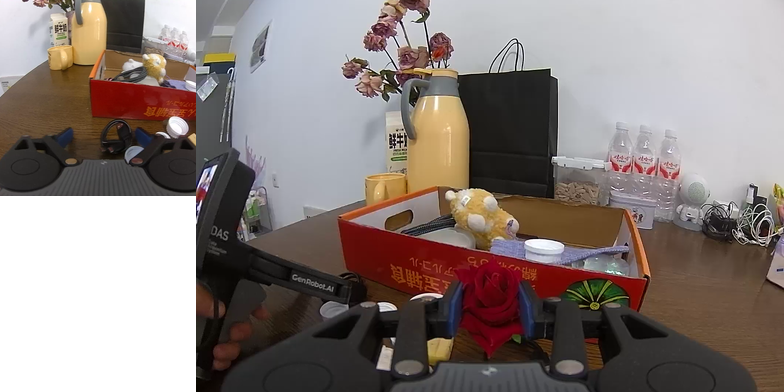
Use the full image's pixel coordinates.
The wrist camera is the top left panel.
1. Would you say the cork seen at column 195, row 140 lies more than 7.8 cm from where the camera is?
Yes
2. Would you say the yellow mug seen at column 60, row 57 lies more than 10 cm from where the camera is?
Yes
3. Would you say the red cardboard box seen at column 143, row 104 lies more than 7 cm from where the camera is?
Yes
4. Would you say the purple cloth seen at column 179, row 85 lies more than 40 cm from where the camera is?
No
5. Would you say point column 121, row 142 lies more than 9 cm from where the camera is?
Yes
